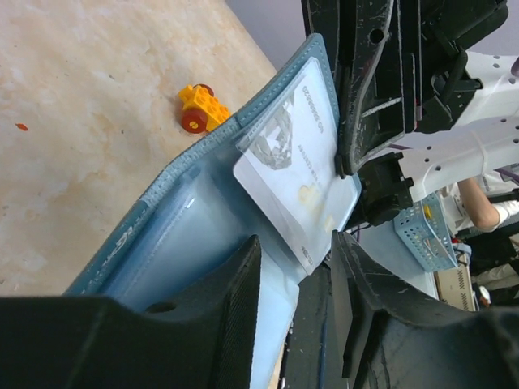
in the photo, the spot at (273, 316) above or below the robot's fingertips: below
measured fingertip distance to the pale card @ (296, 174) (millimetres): 28
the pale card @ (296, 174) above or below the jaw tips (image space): above
